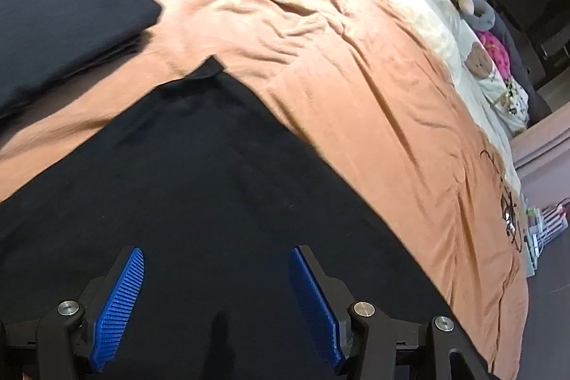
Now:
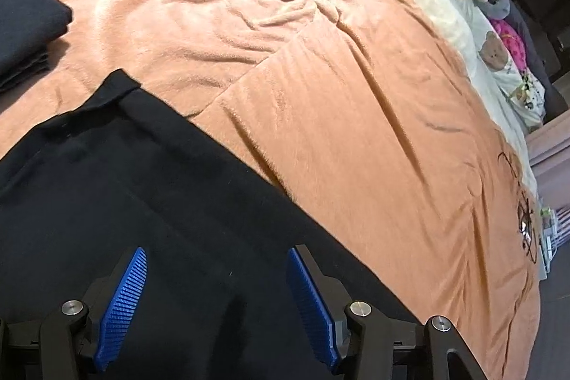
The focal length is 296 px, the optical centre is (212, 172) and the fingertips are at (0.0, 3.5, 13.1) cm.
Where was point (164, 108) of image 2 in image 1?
[241, 87]
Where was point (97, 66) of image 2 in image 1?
[178, 54]
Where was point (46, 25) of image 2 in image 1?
[147, 14]
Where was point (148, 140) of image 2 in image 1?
[235, 106]
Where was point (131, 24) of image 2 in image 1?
[195, 25]
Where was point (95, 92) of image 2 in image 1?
[198, 68]
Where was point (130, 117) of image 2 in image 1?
[222, 88]
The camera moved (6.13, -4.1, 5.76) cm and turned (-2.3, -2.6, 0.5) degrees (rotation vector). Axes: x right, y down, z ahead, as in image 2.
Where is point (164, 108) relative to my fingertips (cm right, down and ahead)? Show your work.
In image 1: (241, 87)
Lens distortion: small
Without the rotation = (241, 87) rotated by (2.3, 2.6, -0.5) degrees = (254, 73)
Shift in x = 254 - 164 = 90 px
Pixels from centre = 254 - 212 = 42 px
Depth = (focal length × move right - pixels from centre × move ahead) / shift = (296 × 6.13 - 42 × 5.76) / 90 = (1814.48 - 241.92) / 90 = 1572.56 / 90 = 17.5 cm
Right of the camera ≈ -3.0 cm
Down from the camera ≈ -3.9 cm
Offset = (right, down, depth) - fingertips = (-3.0, -3.9, 17.5) - (0.0, 3.5, 13.1) = (-3.0, -7.4, 4.4) cm
Would the fingertips close on that exact spot? no
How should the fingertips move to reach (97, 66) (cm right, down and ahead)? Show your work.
In image 1: (178, 54)
Lens distortion: too large to triangulate
Depth ≈ 19.0 cm
Right of the camera ≈ -8.2 cm
Down from the camera ≈ -7.6 cm
Offset = (right, down, depth) - fingertips = (-8.2, -7.6, 19.0) - (0.0, 3.5, 13.1) = (-8.2, -11.1, 5.9) cm
Would the fingertips close on that exact spot? no
